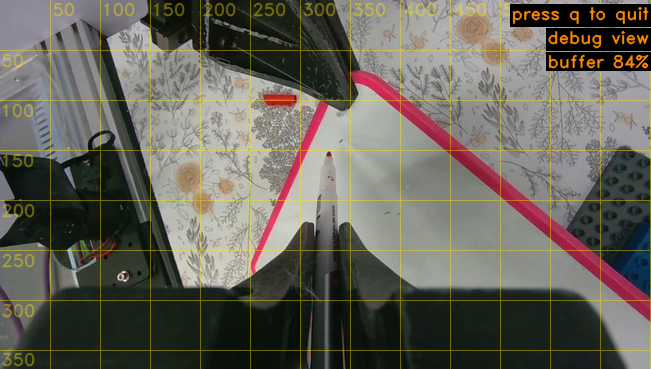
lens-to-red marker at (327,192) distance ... 0.163 meters
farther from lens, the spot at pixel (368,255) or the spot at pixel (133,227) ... The spot at pixel (133,227)
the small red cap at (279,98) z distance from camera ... 0.423 meters
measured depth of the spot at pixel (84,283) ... 0.444 meters
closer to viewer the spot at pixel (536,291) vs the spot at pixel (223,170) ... The spot at pixel (536,291)
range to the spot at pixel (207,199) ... 0.431 meters
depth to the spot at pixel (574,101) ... 0.366 meters
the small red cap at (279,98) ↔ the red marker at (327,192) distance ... 0.291 meters
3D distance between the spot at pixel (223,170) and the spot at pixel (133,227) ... 0.142 meters
